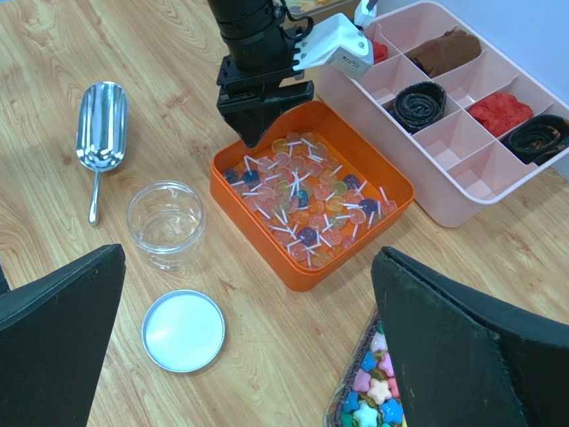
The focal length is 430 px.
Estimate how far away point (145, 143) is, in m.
0.57
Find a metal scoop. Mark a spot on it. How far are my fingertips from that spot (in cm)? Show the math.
Where the fingertips would meet: pixel (245, 256), depth: about 14.9 cm
Metal scoop: pixel (101, 136), depth: about 51.0 cm
Ahead = object depth - fingertip depth = 51.0 - 14.9 = 36.1 cm
Right of the fingertips: about -17.4 cm
Down from the fingertips: about -10.1 cm
Total distance = sqrt(ahead^2 + right^2 + down^2) = sqrt(36.1^2 + (-17.4)^2 + (-10.1)^2) = 41.3 cm
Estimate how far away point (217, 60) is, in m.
0.66
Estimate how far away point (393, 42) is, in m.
0.66
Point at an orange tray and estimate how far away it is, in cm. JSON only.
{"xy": [310, 117], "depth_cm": 58.1}
